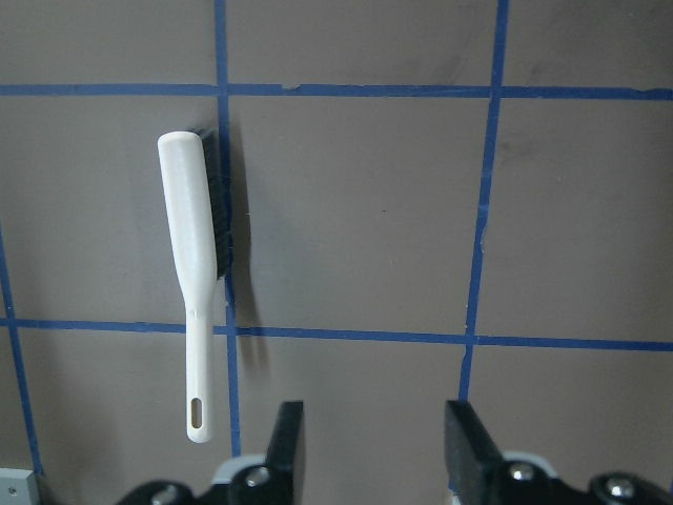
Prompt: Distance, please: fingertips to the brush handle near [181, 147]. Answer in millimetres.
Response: 315

